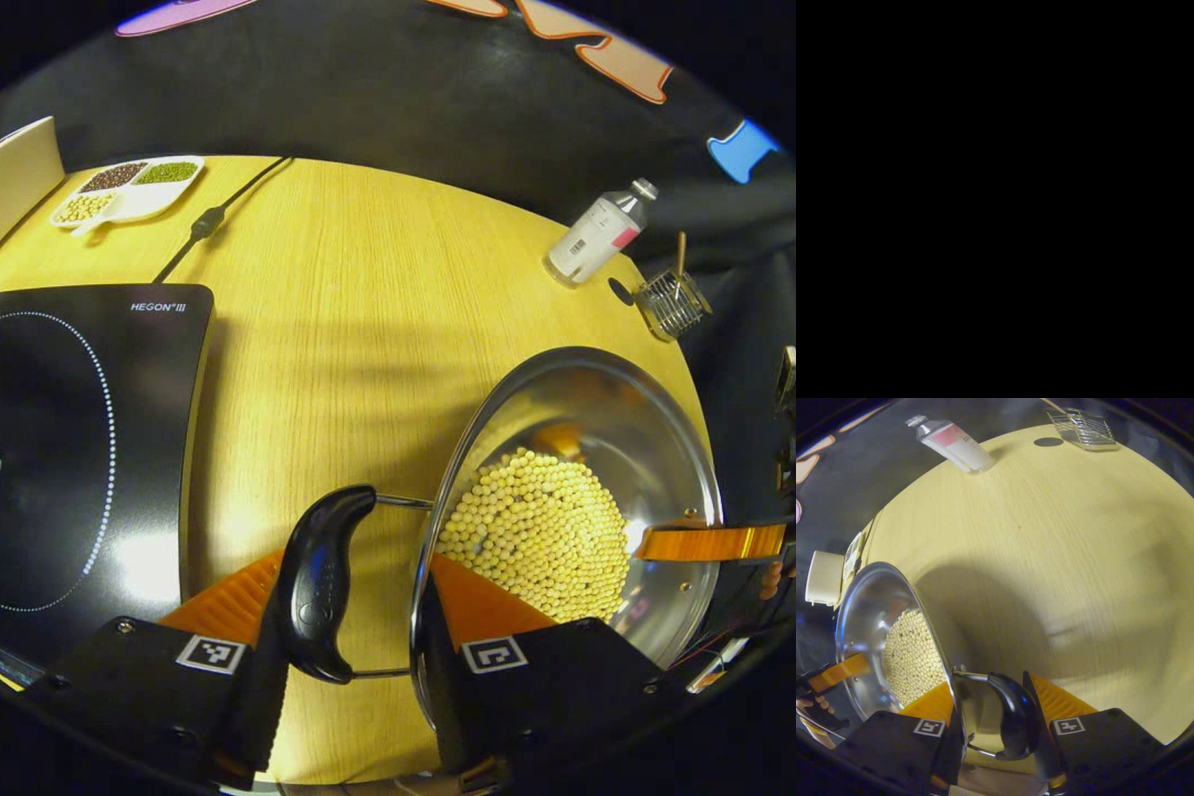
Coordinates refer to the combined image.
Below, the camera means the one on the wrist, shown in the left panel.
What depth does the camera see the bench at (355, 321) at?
about 27.5 centimetres
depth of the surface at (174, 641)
about 5.4 centimetres
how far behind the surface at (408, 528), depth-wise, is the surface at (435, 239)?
about 15.0 centimetres
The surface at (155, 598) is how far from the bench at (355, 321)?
about 25.2 centimetres
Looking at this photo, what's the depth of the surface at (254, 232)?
about 28.7 centimetres
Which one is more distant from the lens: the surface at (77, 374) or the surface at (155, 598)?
the surface at (77, 374)
